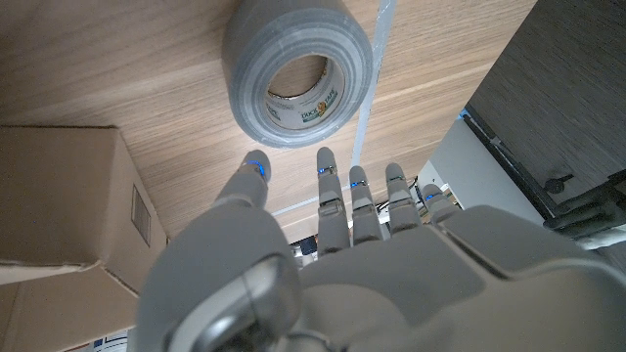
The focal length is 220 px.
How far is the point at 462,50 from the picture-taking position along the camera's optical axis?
0.963 feet

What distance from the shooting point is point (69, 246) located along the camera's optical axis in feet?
0.508

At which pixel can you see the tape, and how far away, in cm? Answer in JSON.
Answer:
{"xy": [298, 70], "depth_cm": 23.7}

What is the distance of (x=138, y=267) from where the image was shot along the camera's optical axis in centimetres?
23.6

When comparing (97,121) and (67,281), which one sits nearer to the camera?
(97,121)

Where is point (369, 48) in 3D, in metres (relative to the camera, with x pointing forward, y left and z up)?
(0.187, -0.048, 0.110)

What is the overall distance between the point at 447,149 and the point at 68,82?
75.18 inches

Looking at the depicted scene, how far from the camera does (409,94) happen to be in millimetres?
330

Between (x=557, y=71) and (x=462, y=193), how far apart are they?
0.743 meters

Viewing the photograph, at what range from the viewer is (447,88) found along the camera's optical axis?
0.349 m

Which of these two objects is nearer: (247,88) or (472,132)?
(247,88)

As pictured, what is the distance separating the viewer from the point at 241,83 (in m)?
0.174

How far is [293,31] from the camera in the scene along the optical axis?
157mm

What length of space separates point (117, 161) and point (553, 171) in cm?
196.2

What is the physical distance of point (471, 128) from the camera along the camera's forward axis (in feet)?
5.666

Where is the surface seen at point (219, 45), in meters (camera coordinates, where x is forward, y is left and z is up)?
(0.193, 0.084, 0.116)

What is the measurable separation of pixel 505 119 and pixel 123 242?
2003mm

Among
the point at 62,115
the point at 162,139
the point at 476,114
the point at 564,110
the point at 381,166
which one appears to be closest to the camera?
the point at 62,115
